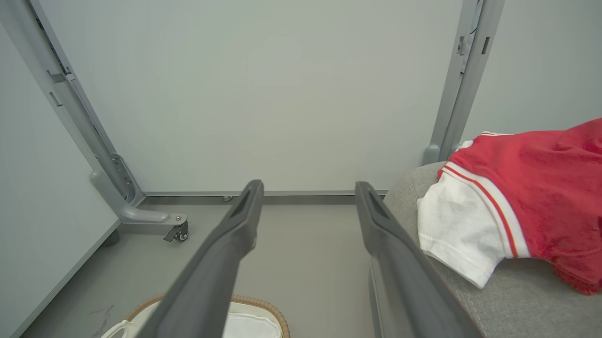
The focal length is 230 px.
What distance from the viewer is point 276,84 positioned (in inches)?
22.23

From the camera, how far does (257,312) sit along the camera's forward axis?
39.6 centimetres

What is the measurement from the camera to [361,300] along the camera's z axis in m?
0.518

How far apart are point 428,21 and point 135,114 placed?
0.768 metres

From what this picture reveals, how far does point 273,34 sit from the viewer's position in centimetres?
50.4

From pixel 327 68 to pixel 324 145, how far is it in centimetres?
20.3

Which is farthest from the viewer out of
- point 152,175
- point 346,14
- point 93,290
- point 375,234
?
point 152,175

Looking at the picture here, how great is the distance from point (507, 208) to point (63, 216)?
2.728ft

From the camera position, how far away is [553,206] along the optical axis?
0.175m

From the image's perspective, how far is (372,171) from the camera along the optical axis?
2.226ft

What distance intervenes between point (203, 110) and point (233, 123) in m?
0.086

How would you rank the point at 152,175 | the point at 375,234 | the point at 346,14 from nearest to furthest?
1. the point at 375,234
2. the point at 346,14
3. the point at 152,175

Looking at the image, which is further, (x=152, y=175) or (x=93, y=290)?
(x=152, y=175)

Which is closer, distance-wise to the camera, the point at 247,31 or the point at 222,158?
the point at 247,31

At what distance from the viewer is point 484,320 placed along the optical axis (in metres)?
0.187

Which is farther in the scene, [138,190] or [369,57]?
[138,190]

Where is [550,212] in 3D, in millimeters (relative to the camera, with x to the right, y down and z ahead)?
(201, 35, 175)

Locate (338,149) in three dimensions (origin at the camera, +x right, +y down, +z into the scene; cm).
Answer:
(10.7, -5.5, 65.0)

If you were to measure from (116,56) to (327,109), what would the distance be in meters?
0.541

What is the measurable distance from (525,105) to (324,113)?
48.7 centimetres

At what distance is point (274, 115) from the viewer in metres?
0.611

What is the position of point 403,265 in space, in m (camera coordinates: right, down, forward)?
(0.030, 0.028, 0.066)

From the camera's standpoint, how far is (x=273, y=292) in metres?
0.551
